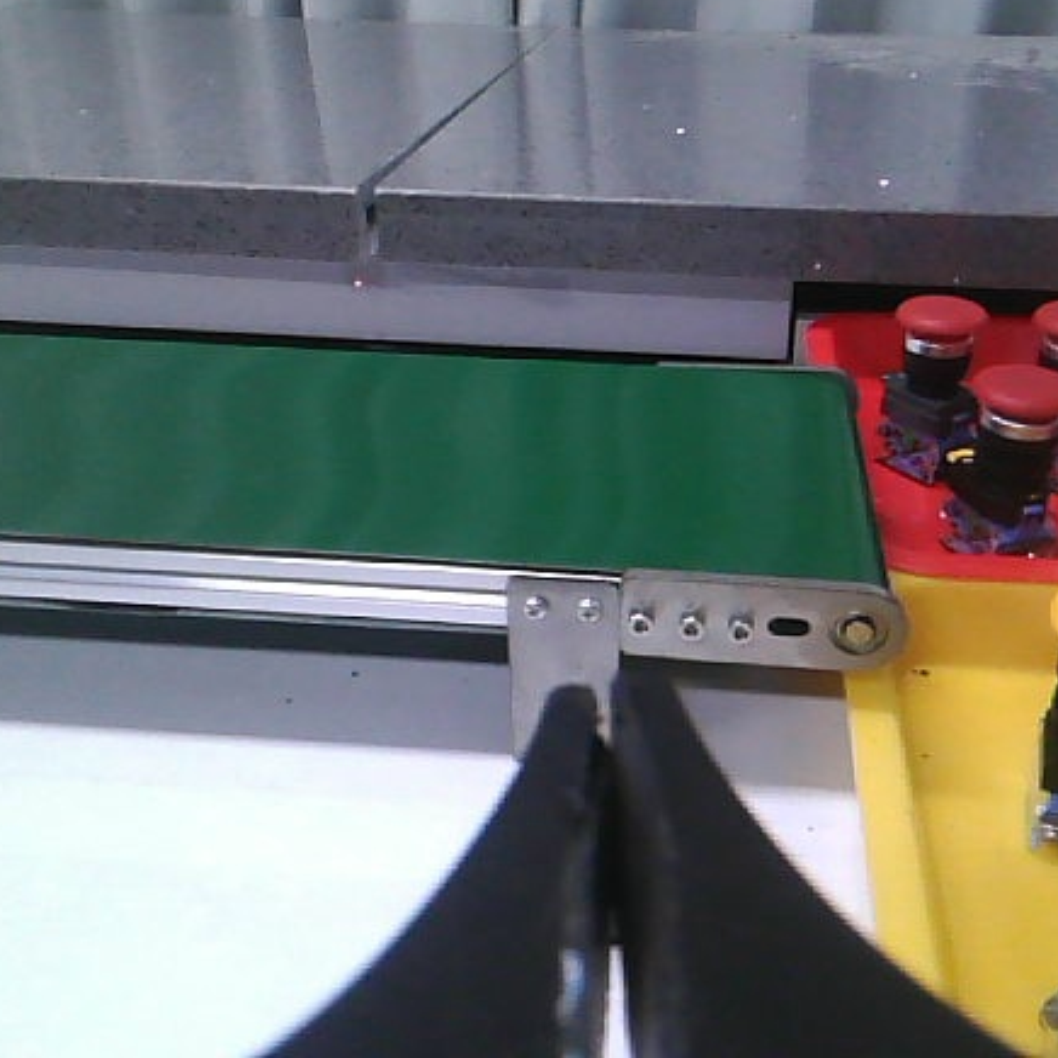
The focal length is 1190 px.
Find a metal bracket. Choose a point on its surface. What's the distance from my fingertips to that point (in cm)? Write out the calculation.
Where the fingertips would meet: pixel (627, 775), depth ≈ 11.7 cm
Metal bracket: pixel (564, 619), depth ≈ 34.8 cm
Forward = object depth - fingertip depth = 34.8 - 11.7 = 23.1 cm
Right of the fingertips ≈ -1.2 cm
Down from the fingertips ≈ 1.8 cm
Straight-line distance = sqrt(forward^2 + right^2 + down^2) = sqrt(23.1^2 + (-1.2)^2 + 1.8^2) = 23.2 cm
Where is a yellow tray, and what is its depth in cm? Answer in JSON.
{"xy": [983, 913], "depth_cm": 32.0}
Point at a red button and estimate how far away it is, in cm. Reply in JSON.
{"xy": [1022, 391], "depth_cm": 43.3}
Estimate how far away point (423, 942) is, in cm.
7.2
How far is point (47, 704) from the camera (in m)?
0.40
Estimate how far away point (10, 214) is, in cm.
64.6
